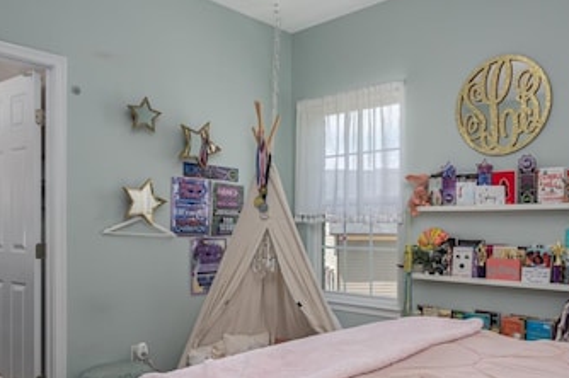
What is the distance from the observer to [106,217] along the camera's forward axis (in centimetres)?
342

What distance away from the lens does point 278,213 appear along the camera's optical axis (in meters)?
3.32

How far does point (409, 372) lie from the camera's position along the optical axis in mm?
1716

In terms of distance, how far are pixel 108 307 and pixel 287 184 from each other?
1778 millimetres

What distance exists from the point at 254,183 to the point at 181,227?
0.78 meters

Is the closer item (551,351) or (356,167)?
(551,351)

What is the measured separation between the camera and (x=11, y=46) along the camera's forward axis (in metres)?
3.09

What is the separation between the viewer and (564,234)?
273 centimetres

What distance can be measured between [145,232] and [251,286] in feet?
2.73

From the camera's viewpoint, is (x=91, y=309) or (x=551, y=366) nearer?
(x=551, y=366)

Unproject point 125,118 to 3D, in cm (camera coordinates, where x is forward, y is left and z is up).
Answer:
(354, 102, 45)

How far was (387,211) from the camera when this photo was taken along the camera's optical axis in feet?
12.0

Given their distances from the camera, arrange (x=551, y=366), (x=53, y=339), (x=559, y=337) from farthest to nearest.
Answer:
(x=53, y=339) > (x=559, y=337) > (x=551, y=366)

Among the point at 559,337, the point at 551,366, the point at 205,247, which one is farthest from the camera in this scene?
the point at 205,247

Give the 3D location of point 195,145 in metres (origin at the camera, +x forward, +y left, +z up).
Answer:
(3.87, 0.63, 0.30)

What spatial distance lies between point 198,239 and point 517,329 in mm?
2286

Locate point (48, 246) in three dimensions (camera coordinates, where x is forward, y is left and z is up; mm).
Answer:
(3203, 1375, -353)

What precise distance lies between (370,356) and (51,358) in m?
2.20

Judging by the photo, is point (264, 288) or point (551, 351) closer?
point (551, 351)

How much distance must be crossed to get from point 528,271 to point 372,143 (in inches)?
59.9

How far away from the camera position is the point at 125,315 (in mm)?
3455

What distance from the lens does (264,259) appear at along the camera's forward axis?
3304mm

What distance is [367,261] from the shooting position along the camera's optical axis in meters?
3.92
